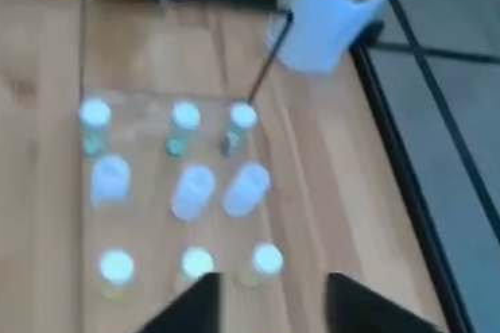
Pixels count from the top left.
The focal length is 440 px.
Reading the picture upward from its lower edge, which comes last, the yellowish bottle @ column 267, row 260 or the pale greenish medicine bottle @ column 186, row 115? -> The pale greenish medicine bottle.
If the yellowish bottle @ column 267, row 260 is handed over to where the pale greenish medicine bottle @ column 186, row 115 sits, which way does it travel in the image, right or left? -> Left.
